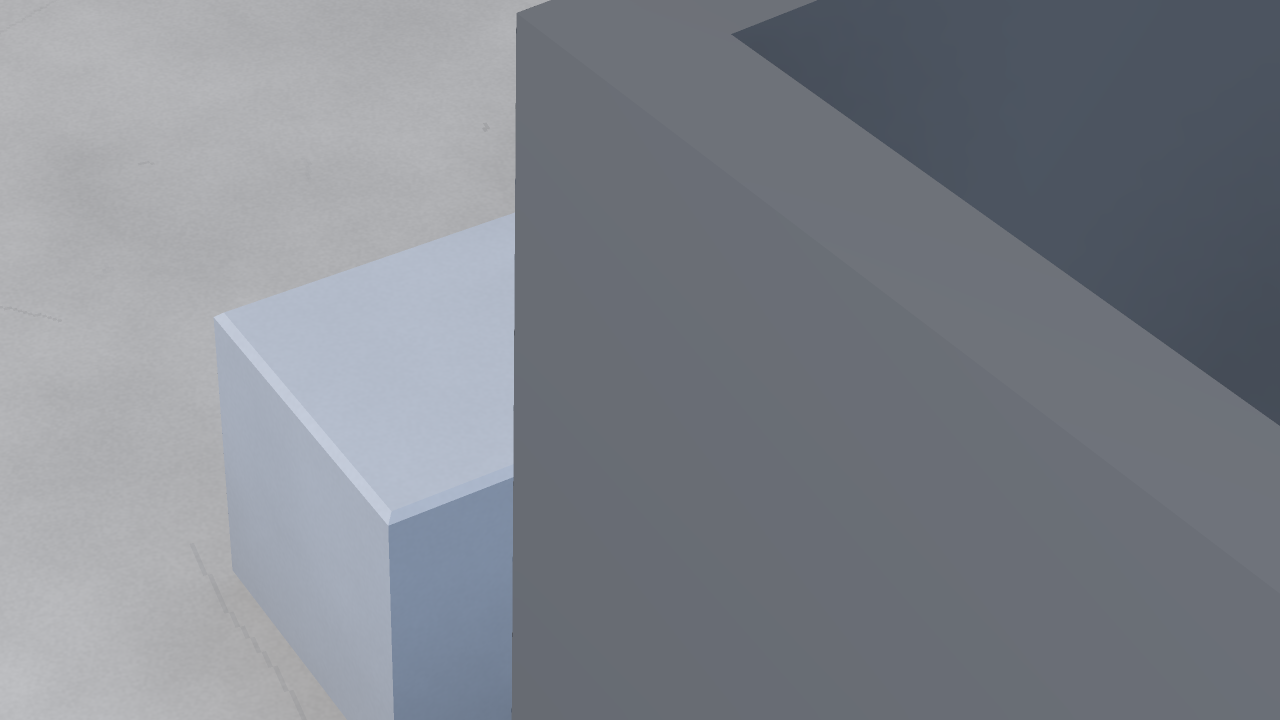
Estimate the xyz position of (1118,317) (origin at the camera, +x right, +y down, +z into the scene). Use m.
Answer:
(0.036, -0.003, 0.221)

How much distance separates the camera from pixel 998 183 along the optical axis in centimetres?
28.7

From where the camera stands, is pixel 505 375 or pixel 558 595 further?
pixel 505 375

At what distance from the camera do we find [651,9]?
0.25m

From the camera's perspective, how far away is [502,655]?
0.41 meters

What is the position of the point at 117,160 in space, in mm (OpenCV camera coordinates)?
(-94, -36, 526)

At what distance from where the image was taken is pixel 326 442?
39.1 cm

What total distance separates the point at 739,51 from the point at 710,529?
0.04 metres

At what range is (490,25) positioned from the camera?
56.5 cm

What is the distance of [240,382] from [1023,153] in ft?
0.52

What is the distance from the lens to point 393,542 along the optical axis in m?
0.38

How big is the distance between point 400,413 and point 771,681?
14.5 centimetres

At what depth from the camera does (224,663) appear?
429mm

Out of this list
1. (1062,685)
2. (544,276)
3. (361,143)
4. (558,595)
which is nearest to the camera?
(1062,685)

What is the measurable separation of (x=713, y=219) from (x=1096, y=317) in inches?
1.35

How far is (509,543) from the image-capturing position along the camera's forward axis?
15.54 inches

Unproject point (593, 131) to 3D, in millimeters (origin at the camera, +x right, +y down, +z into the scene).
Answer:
(-4, -19, 249)

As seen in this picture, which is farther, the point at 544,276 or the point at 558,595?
the point at 558,595

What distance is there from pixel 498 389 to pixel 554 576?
0.12 meters

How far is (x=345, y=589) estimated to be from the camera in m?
0.40

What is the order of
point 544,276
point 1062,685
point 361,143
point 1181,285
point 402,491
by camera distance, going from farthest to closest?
1. point 361,143
2. point 402,491
3. point 1181,285
4. point 544,276
5. point 1062,685

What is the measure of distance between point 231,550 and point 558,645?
15.8 cm

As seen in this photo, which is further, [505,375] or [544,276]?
[505,375]
